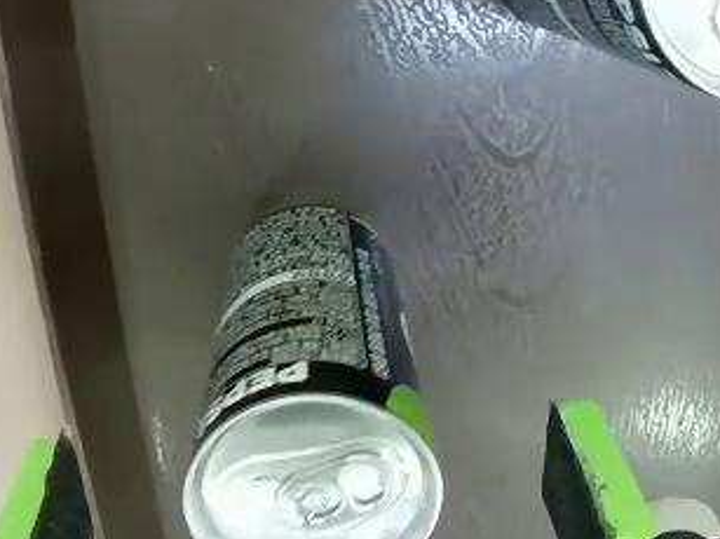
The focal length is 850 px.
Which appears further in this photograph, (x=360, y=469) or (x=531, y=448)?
(x=531, y=448)

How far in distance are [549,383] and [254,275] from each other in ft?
0.43

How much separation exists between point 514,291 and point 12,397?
0.18 m

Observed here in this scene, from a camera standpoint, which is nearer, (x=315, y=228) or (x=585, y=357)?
(x=315, y=228)

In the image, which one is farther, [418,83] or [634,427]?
[634,427]

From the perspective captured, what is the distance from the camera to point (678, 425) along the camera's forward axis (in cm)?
31.8

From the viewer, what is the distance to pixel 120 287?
274 mm

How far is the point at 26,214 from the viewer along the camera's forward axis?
235 mm

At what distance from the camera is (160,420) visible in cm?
29.5

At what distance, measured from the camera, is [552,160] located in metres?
0.27

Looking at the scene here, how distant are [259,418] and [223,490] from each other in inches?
0.74

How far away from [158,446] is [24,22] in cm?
15.8

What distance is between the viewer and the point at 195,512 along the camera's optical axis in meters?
0.17

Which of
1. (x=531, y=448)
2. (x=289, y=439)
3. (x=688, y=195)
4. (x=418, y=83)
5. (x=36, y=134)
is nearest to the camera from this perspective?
(x=289, y=439)

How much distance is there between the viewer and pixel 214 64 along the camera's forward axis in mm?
248

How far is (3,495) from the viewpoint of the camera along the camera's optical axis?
12.14 inches

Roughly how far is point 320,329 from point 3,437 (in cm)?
17.5

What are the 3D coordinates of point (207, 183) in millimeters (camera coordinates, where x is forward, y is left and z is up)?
(263, 48, 27)

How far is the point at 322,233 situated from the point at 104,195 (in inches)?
2.93

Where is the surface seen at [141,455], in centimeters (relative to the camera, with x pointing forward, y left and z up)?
(29.7, 7.7, -6.9)

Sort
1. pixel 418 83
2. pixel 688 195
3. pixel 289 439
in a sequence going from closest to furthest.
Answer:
pixel 289 439
pixel 418 83
pixel 688 195

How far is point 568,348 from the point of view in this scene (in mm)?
298

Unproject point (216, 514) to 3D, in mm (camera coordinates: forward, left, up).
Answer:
(169, 28, -51)
